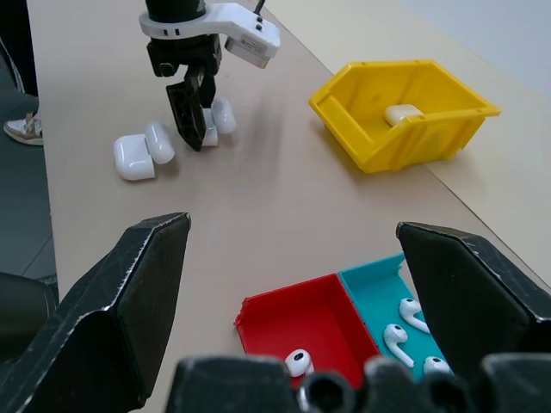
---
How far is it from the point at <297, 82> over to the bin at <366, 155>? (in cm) 19.3 cm
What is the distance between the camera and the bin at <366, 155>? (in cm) 34.1 cm
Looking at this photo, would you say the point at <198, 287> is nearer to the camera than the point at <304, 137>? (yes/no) Yes
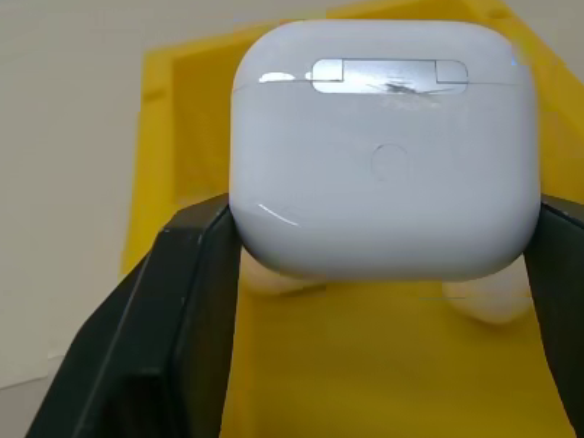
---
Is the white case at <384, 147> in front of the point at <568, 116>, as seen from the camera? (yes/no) Yes
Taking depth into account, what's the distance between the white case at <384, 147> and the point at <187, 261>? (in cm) 3.4 cm
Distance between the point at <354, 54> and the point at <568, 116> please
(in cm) 7.2 cm
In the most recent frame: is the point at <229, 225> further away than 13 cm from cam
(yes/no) No
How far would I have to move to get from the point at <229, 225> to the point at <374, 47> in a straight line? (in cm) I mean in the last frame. 3.8 cm
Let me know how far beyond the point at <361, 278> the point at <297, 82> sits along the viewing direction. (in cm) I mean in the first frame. 21.3 cm
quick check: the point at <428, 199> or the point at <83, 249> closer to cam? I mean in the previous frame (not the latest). The point at <83, 249>
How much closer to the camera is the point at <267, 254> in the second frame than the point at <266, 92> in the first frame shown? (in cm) 35.6 cm
